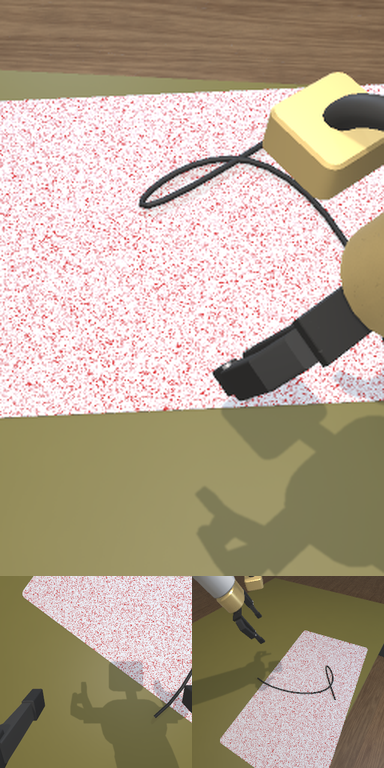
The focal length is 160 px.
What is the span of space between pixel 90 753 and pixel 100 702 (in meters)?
0.097

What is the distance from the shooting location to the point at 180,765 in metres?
0.281

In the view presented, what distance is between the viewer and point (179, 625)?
0.969 ft

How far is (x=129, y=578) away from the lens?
31.6 cm

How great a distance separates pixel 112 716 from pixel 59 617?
220mm

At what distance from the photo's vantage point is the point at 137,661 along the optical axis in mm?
304

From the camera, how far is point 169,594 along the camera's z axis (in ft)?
0.991

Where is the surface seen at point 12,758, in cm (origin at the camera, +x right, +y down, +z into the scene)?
(-16.5, 17.1, 33.2)

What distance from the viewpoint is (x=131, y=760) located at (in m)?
0.295

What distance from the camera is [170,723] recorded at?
28.8 centimetres

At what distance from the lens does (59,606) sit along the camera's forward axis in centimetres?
33.6

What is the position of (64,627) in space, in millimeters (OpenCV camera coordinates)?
(-62, -88, 331)

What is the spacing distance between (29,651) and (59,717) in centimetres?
14.7

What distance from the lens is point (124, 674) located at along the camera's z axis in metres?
0.307

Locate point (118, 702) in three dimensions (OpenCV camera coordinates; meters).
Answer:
(0.043, 0.057, 0.305)
